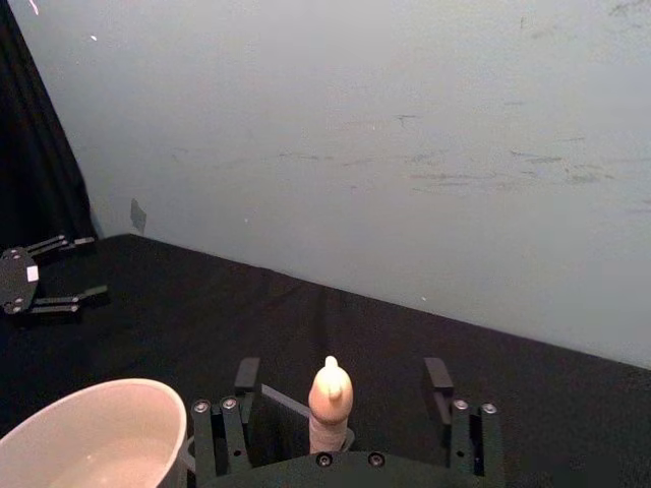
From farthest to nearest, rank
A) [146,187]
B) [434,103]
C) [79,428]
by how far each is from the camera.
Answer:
[146,187]
[434,103]
[79,428]

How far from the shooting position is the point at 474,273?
1.359ft

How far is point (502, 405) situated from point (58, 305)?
1.267 ft

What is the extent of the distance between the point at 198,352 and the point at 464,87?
37.9 cm

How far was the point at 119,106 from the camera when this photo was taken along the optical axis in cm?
69.8

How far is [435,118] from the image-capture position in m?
0.376

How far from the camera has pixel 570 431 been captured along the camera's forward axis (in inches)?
11.70

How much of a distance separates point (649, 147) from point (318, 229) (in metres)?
0.342

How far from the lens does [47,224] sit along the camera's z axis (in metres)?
0.898

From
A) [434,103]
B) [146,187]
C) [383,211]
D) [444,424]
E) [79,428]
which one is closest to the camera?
[444,424]

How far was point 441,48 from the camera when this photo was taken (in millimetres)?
348

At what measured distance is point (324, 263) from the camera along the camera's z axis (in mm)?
542

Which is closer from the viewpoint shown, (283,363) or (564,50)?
(564,50)

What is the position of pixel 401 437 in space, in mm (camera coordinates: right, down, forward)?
(62, 154, 317)

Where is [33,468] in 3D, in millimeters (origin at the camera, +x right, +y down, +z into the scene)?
(-195, 150, 267)

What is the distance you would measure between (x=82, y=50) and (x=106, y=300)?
1.835ft

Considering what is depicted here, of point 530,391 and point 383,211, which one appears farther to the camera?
point 383,211

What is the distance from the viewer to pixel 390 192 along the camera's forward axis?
43.8cm

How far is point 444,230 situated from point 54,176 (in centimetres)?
86.1

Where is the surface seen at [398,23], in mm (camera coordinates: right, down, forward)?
(68, -201, 363)

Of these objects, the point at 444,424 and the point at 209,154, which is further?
the point at 209,154

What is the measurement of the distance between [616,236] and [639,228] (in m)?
0.016

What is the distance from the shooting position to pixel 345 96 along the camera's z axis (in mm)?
425
